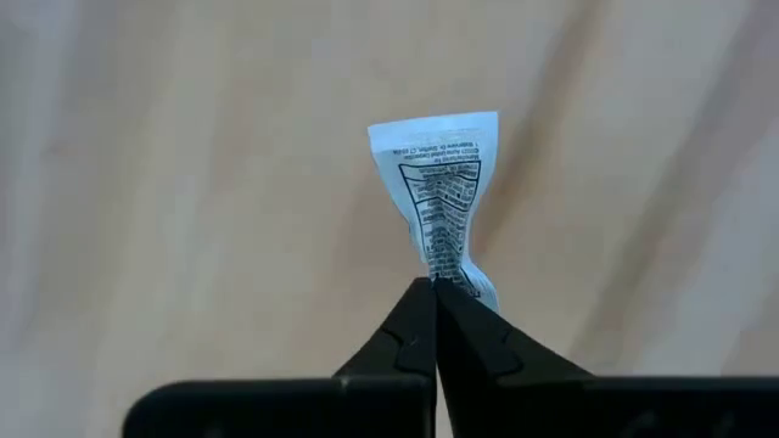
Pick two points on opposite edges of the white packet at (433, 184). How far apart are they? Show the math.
True span ≈ 4.1 cm
Edges: (433, 117), (434, 277)
Span in pixels = √((434 - 433)² + (277 - 117)²) = 160 px
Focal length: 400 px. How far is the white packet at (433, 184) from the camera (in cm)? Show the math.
Depth = focal length × true span / span in pixels = 400 × 4.1 / 160 = 10.2 cm
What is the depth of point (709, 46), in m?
0.120
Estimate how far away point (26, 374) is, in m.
0.196
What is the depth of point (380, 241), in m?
0.150
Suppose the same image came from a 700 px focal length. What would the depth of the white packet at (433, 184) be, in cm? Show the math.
Depth = focal length × true span / span in pixels = 700 × 4.1 / 160 = 17.9 cm
